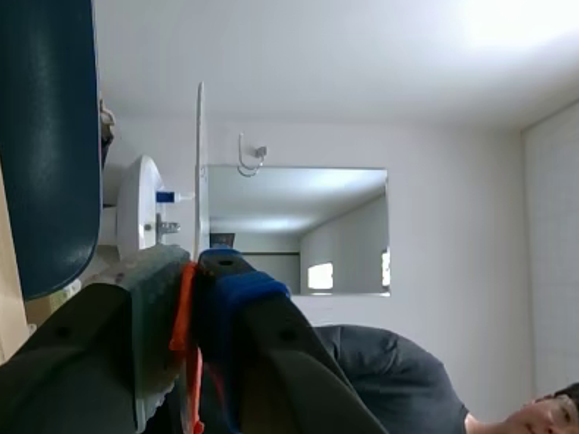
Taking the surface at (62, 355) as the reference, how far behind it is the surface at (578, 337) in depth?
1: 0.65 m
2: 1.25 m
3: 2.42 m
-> 3
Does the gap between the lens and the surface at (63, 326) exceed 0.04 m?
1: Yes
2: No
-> 1
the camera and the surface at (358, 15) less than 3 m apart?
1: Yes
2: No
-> 1
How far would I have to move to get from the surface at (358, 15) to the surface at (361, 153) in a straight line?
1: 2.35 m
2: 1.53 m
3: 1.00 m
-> 3
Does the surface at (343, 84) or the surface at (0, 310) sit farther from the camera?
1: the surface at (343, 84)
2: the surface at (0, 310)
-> 1
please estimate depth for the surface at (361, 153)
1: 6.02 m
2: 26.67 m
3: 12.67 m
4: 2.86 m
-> 4
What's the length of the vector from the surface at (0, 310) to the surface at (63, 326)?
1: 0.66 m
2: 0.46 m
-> 2
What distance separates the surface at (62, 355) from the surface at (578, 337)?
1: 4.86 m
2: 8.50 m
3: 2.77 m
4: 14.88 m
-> 3
